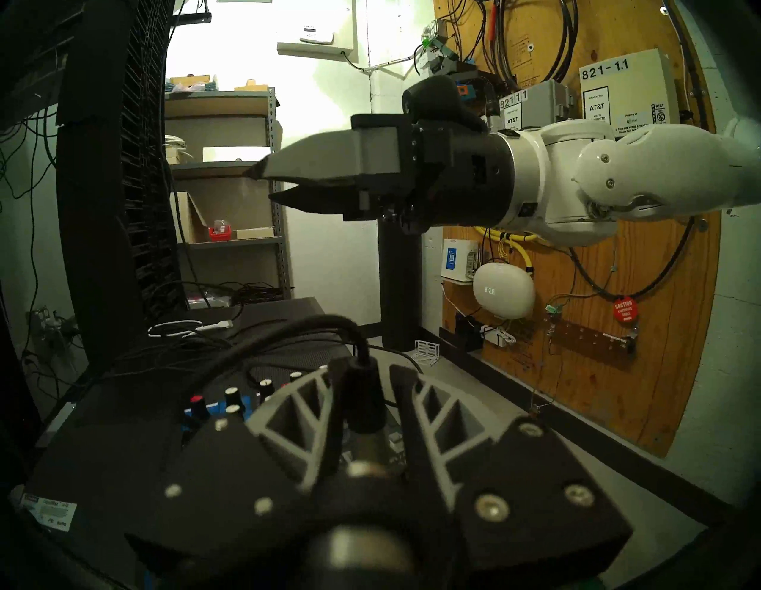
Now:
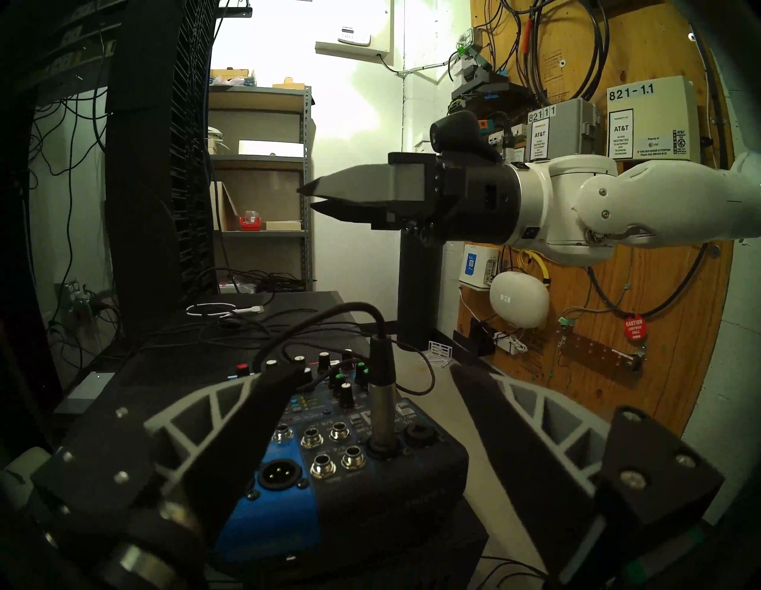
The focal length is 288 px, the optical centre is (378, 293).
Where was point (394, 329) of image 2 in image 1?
[378, 331]
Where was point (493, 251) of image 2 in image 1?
[472, 243]
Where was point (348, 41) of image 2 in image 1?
[311, 40]
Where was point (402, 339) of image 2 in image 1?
[387, 341]
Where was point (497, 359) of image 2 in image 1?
[486, 353]
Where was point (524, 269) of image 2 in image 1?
[506, 259]
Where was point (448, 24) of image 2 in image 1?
[411, 17]
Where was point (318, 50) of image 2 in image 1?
[280, 51]
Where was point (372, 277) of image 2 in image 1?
[353, 279]
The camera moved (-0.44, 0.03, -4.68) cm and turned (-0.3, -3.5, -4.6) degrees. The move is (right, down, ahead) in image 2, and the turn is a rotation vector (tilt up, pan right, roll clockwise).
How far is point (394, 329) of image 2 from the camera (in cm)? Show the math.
Same point in image 1: (378, 331)
Lens distortion: small
Without the rotation = (378, 331) rotated by (0.3, 3.5, 4.6) degrees = (393, 330)
Disparity in x = 393 - 394 = -1 px, too small to triangulate
Estimated depth ≈ 216.2 cm
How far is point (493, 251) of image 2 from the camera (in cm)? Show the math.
Same point in image 1: (472, 243)
Lens distortion: small
Without the rotation = (472, 243) rotated by (0.3, 3.5, 4.6) degrees = (496, 249)
Disparity in x = 496 - 493 = 3 px, too small to triangulate
Estimated depth ≈ 134.2 cm
